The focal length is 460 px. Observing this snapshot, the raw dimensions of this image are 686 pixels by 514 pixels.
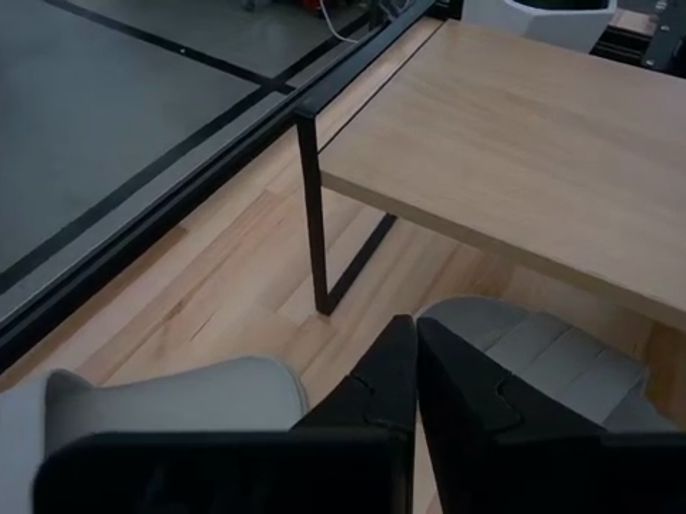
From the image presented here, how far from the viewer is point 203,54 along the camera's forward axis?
2445 millimetres

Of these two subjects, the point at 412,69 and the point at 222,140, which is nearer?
the point at 412,69

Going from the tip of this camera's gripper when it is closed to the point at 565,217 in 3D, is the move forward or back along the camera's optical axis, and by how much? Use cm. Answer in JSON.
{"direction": "forward", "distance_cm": 11.2}

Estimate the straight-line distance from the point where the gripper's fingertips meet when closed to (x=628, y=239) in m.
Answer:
0.160

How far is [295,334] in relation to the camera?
1.157 feet

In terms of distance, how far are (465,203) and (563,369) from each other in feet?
0.396

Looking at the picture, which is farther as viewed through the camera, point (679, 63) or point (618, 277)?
point (679, 63)

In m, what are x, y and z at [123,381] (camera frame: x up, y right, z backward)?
(-0.089, -0.155, -0.334)

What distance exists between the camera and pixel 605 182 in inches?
9.30

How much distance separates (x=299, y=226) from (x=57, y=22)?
302.7 cm

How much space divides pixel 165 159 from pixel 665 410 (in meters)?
1.926

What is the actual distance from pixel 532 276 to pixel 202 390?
0.269m

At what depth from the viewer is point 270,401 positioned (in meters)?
0.289

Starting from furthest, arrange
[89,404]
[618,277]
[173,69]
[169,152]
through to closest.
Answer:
[173,69]
[169,152]
[89,404]
[618,277]

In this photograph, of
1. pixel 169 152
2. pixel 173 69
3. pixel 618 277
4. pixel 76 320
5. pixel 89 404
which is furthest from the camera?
pixel 173 69

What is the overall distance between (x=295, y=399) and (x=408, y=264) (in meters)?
0.156

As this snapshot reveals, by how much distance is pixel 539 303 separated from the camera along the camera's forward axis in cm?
36.1

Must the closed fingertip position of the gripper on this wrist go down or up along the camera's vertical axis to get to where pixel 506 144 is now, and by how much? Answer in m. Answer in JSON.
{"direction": "up", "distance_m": 0.084}

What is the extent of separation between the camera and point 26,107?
214.9cm

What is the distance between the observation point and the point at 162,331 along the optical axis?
1.176 ft

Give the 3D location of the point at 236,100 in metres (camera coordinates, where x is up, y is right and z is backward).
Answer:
(0.722, -0.488, -2.172)

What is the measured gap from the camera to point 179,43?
2.525m

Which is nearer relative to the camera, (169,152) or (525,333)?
(525,333)

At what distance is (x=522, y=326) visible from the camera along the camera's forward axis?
0.968 feet

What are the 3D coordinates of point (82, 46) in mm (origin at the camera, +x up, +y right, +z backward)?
(1107, -1367, -2510)

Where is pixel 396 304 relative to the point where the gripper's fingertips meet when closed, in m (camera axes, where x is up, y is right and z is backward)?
(-0.018, 0.026, -0.258)

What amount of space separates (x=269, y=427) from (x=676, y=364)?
294mm
